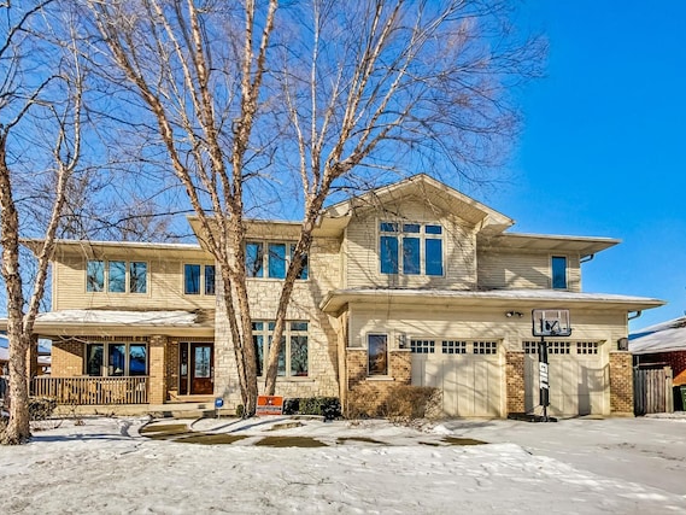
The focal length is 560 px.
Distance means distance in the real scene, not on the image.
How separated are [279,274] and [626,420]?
10.5 m

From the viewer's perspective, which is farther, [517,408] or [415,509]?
[517,408]

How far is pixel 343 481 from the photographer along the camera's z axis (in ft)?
21.4

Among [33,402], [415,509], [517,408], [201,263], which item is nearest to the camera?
[415,509]

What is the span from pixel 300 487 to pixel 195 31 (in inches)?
380

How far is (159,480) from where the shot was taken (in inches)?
250

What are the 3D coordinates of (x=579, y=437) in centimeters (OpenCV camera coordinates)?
(482, 366, 1154)

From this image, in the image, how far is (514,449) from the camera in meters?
8.81

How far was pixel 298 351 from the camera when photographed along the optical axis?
1694cm

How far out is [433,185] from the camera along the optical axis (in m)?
16.7

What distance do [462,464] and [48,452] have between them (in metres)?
5.84

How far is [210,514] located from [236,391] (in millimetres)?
11460

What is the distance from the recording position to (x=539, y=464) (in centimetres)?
779

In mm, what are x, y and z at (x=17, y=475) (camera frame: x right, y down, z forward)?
(-3853, 2582, 6631)

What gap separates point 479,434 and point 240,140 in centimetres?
809

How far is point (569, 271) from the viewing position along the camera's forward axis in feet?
61.6

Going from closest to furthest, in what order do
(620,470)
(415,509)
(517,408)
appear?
1. (415,509)
2. (620,470)
3. (517,408)

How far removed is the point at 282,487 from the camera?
6170 millimetres

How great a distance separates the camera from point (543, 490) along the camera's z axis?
252 inches

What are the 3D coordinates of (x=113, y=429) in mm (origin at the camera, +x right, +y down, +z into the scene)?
(-4508, 3392, 11042)

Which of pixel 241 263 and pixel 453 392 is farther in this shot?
pixel 453 392

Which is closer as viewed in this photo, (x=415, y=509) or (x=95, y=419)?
(x=415, y=509)

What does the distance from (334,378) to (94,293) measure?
858cm
